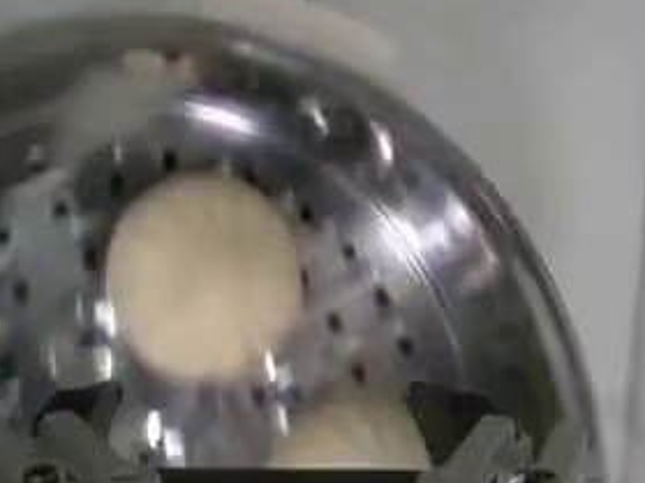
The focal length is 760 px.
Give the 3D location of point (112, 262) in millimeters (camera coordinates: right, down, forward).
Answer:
(-78, 8, 273)

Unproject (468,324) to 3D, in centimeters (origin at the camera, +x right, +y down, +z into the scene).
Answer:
(5.5, 3.2, 30.3)

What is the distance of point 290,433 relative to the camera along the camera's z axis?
0.958 ft

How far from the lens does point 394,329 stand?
0.323 metres

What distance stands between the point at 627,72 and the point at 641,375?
0.216 m

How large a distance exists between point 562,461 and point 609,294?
1.311ft

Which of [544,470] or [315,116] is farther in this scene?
[315,116]

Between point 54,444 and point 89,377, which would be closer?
point 54,444

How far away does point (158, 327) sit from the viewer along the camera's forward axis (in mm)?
266

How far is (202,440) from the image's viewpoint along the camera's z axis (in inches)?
11.50

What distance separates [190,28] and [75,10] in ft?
0.764

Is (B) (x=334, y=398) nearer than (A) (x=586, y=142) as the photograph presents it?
Yes

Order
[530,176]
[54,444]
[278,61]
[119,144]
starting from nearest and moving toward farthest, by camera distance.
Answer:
[54,444]
[278,61]
[119,144]
[530,176]

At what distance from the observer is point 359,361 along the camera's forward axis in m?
0.317

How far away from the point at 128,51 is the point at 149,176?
62mm

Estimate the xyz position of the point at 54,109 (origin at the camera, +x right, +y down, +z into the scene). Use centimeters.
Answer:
(-10.7, -5.2, 29.0)

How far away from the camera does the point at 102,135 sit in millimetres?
298

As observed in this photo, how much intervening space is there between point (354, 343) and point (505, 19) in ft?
1.069

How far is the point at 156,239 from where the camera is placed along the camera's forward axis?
10.37 inches

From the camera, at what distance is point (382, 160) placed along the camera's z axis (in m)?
0.294

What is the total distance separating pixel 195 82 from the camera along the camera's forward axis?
28.7 centimetres

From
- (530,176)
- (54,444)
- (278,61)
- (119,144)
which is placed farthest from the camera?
(530,176)

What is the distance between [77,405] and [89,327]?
0.098 meters
